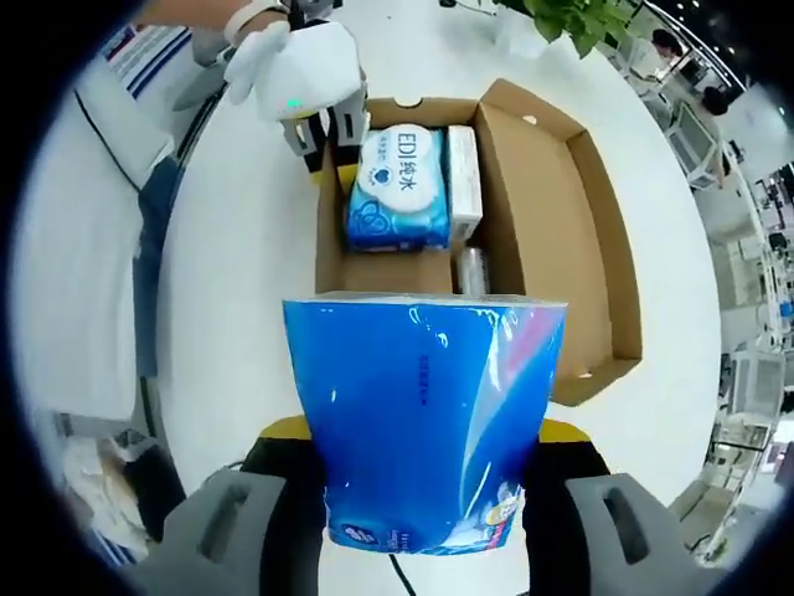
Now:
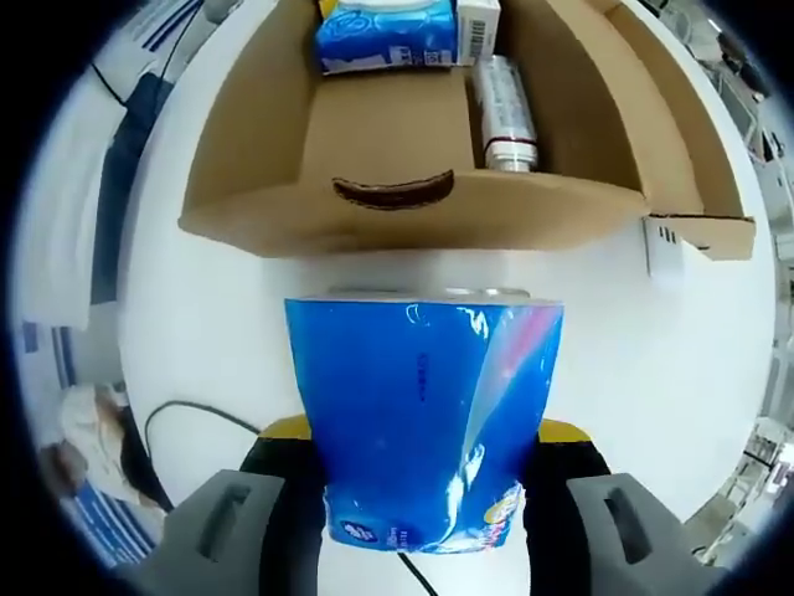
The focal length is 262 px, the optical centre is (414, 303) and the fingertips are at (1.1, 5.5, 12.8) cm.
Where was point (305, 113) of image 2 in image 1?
[337, 276]
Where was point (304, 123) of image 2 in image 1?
[336, 283]
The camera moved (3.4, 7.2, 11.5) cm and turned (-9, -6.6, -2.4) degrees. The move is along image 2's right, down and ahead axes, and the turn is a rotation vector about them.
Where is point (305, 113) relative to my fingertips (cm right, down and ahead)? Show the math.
Match in image 1: (337, 276)
Lens distortion: too large to triangulate
Estimated depth ≈ 13.5 cm
Right of the camera ≈ -7.5 cm
Down from the camera ≈ -13.2 cm
From the fingertips = (right, down, depth) - fingertips = (-7.5, -13.2, 13.5) - (1.1, 5.5, 12.8) = (-8.6, -18.7, 0.7) cm
Between the fingers? no
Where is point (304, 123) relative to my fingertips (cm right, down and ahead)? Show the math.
Match in image 1: (336, 283)
Lens distortion: too large to triangulate
Estimated depth ≈ 13.7 cm
Right of the camera ≈ -7.5 cm
Down from the camera ≈ -12.3 cm
From the fingertips = (right, down, depth) - fingertips = (-7.5, -12.3, 13.7) - (1.1, 5.5, 12.8) = (-8.6, -17.8, 0.9) cm
Between the fingers? no
